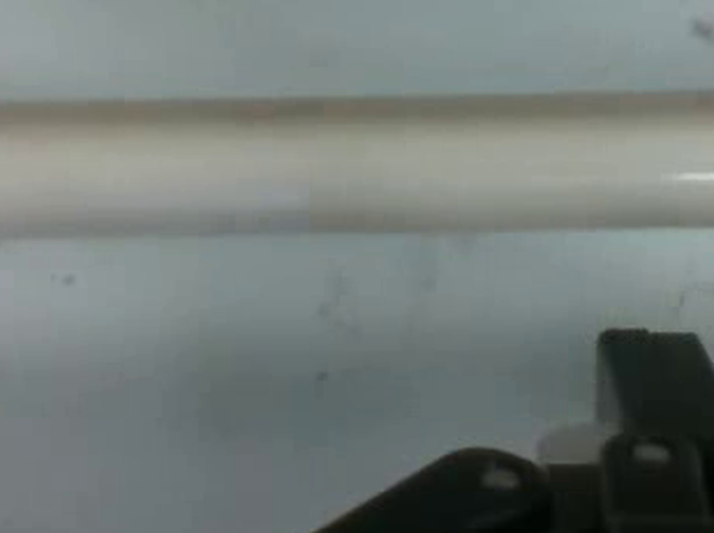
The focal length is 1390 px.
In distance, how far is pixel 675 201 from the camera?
0.18 m

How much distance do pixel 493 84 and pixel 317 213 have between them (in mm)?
153

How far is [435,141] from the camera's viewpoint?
0.18 m

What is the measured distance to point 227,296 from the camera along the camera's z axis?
280 mm

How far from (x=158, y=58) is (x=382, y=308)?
10.3 cm

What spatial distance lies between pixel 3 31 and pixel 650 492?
26.0cm

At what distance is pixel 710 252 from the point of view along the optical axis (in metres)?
0.28

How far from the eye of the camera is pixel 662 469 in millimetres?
132

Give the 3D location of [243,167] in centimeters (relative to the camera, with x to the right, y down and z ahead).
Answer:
(-1.5, -1.3, 18.6)

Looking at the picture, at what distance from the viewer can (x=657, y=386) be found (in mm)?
154

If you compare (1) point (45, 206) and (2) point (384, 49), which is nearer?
(1) point (45, 206)

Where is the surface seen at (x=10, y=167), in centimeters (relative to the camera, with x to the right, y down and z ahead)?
(-4.6, -1.3, 18.9)

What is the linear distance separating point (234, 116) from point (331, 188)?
1.7 centimetres

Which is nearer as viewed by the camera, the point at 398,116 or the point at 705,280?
the point at 398,116

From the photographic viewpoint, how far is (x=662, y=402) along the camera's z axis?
15.0 centimetres

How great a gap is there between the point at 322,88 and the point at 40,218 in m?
0.15

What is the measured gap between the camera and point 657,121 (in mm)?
183

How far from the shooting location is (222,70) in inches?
13.31

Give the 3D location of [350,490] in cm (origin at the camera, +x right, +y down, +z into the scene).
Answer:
(-0.1, 4.1, 26.1)

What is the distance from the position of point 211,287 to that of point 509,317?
0.06 m

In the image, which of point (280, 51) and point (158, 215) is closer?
point (158, 215)
